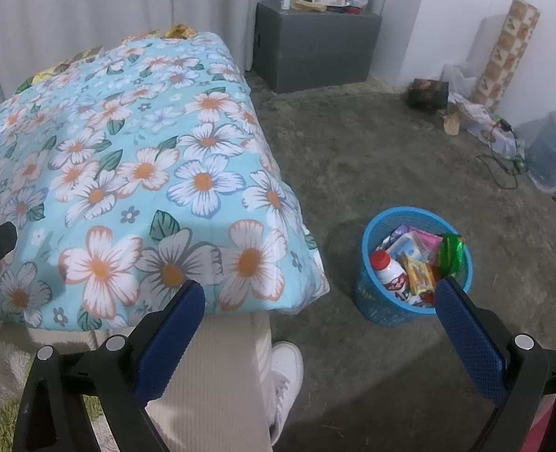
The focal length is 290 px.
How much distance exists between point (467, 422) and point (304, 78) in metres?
1.451

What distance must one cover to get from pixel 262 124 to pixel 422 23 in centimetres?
97.6

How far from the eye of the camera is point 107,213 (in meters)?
0.188

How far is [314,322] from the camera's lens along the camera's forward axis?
24.38 inches

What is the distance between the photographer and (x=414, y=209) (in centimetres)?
55.3

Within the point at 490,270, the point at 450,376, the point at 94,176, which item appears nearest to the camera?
the point at 94,176

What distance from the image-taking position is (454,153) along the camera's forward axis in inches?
39.73

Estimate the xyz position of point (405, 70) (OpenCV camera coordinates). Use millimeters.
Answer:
(656, -835, 1224)

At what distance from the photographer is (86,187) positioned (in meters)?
0.205

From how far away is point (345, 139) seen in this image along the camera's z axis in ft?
3.358

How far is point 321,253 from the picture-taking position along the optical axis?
73.2cm

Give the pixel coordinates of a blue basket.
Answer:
[370,298]

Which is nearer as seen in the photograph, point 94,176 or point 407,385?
point 94,176

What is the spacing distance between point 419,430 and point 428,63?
167.0 centimetres

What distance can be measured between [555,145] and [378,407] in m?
1.347

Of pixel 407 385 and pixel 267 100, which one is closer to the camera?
pixel 407 385

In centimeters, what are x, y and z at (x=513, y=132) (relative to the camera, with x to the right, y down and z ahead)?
(119.2, -47.4, 100.7)

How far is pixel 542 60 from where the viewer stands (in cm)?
74.8
